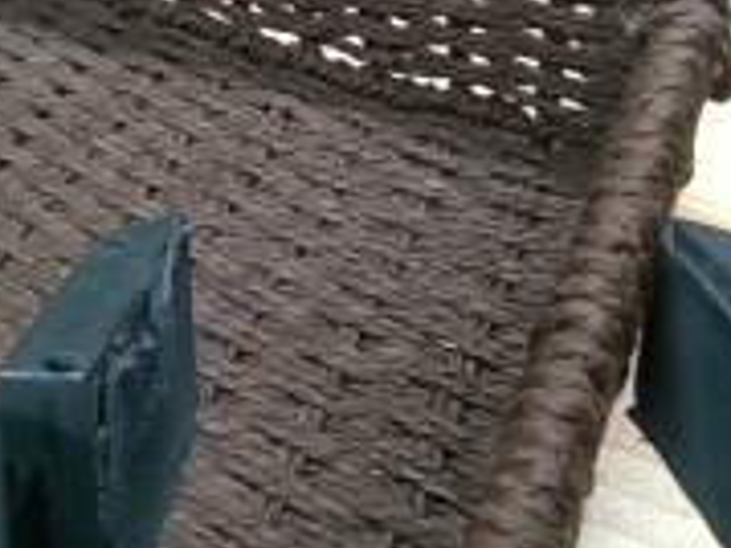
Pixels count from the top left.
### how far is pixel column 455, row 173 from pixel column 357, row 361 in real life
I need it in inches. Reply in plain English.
Straight-line distance, pixel column 357, row 361 to pixel column 455, row 173: 2.4 in.

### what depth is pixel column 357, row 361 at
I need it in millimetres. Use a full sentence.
The distance between the lens and pixel column 357, row 361 is 218 mm.

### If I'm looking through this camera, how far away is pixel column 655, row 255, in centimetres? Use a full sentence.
Pixel column 655, row 255 sits 9.4 cm from the camera.

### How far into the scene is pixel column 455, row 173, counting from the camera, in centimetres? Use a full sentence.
The distance between the lens and pixel column 455, row 173 is 24.4 cm.

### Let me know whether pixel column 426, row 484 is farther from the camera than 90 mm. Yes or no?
Yes

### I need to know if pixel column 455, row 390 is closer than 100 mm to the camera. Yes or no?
No

